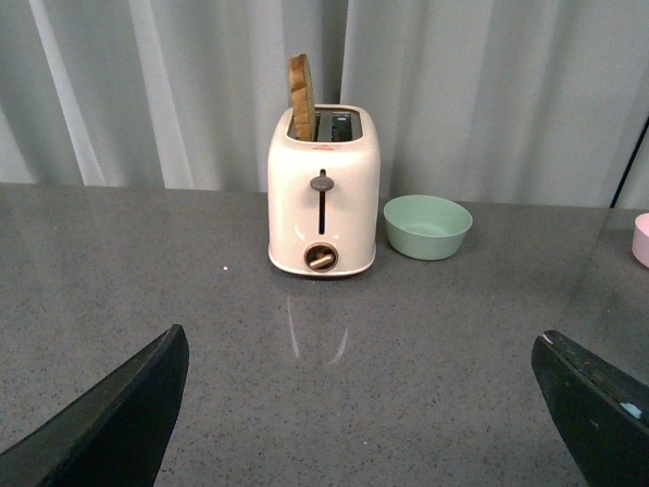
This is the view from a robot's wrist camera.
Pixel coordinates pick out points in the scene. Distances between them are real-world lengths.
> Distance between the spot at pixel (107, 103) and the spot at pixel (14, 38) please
about 6.0 inches
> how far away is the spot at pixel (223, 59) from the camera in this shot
about 26.4 inches
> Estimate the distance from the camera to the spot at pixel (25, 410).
about 14.4 inches
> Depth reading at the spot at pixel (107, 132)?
about 28.3 inches
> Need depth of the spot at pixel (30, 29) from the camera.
about 25.3 inches
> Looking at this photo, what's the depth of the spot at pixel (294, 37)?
about 23.7 inches
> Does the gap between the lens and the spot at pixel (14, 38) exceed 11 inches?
yes
